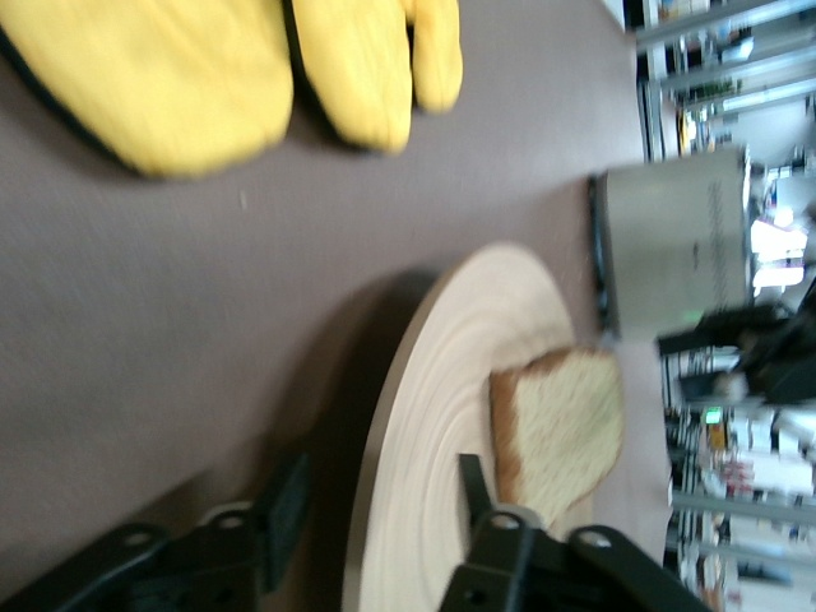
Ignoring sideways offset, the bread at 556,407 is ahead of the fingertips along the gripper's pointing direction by 14.3 centimetres.
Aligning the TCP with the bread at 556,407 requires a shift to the right.
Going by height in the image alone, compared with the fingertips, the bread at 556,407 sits higher.
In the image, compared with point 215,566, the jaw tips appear higher.
